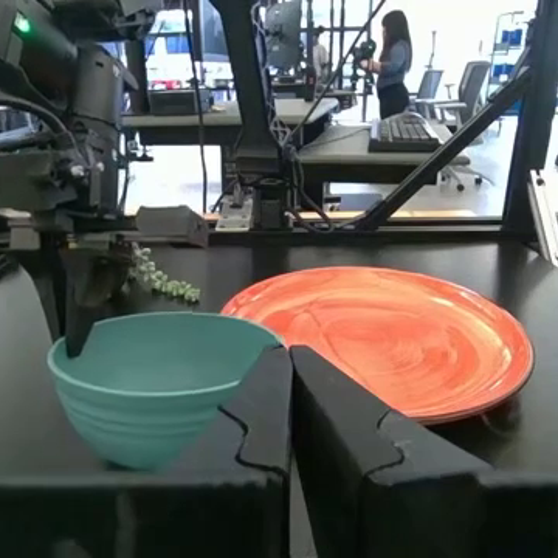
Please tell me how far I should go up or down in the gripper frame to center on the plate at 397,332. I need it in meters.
Move 0.149 m down.
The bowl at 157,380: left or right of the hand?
Left!
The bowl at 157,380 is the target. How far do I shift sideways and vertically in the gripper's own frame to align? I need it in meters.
It's 0.075 m left and 0.133 m down in the gripper's frame.
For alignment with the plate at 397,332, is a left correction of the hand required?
No
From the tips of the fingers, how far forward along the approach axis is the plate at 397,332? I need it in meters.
Something like 0.332 m.
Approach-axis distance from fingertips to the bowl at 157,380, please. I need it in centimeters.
The bowl at 157,380: 21.8 cm.
